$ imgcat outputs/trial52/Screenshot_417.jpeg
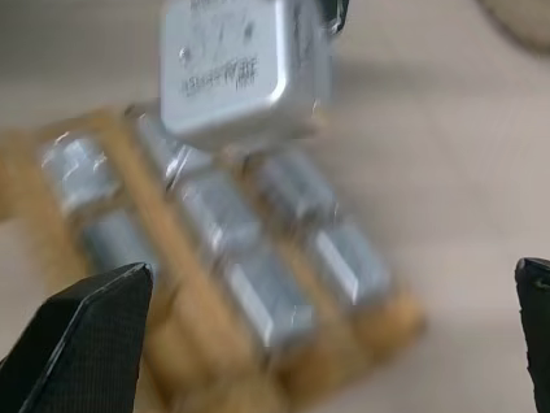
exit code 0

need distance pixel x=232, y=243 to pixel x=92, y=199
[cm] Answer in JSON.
{"estimate_cm": 6.4}

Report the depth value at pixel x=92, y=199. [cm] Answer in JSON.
{"estimate_cm": 22.5}

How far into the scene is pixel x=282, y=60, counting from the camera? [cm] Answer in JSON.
{"estimate_cm": 11.4}

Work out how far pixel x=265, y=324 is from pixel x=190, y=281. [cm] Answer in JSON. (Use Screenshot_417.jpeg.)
{"estimate_cm": 3.8}

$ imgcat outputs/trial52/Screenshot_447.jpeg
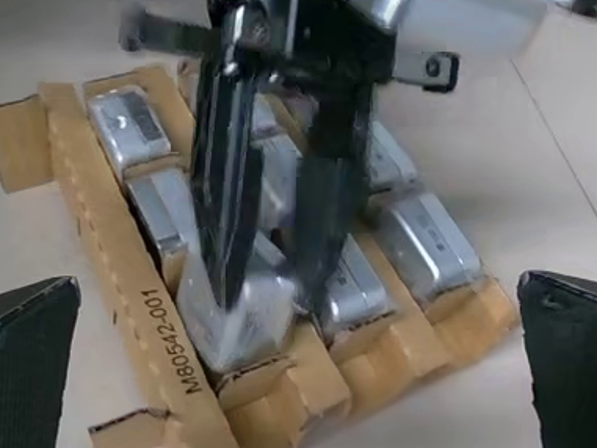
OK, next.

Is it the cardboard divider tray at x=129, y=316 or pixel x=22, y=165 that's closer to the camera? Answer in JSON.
{"estimate": "cardboard divider tray at x=129, y=316"}

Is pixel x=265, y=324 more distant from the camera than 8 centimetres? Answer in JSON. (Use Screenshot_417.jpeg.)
{"estimate": true}

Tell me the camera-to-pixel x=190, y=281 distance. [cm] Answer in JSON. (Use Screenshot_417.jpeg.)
{"estimate_cm": 21.8}

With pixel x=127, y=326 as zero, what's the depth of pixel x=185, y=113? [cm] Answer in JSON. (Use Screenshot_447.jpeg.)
{"estimate_cm": 5.2}

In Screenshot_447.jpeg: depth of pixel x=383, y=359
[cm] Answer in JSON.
{"estimate_cm": 23.2}

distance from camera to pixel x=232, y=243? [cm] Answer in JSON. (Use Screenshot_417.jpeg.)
{"estimate_cm": 22.4}

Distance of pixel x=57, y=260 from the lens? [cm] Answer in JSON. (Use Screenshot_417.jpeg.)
{"estimate_cm": 21.3}

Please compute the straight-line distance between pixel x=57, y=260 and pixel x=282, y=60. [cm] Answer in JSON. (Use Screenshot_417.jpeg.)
{"estimate_cm": 14.5}

